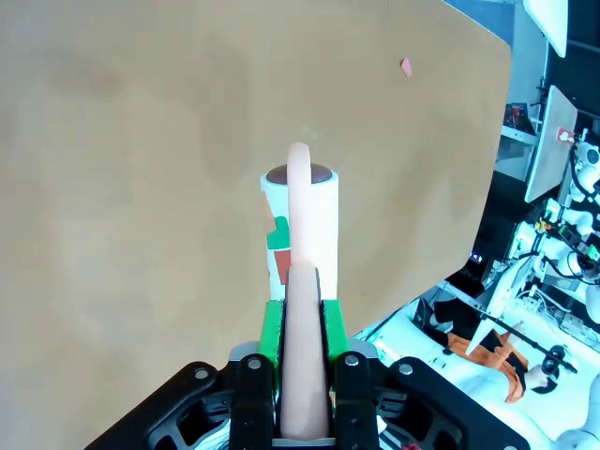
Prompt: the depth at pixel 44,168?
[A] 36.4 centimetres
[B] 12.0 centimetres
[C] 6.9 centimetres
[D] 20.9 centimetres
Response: D

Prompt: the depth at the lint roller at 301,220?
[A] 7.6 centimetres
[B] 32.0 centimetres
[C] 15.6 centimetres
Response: C

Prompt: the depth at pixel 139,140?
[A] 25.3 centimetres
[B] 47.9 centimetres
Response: A

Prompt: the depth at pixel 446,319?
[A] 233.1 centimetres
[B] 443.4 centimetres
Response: A

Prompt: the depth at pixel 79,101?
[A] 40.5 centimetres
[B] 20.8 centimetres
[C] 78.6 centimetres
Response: B

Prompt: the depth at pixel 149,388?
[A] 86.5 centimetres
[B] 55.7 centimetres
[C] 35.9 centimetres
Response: C

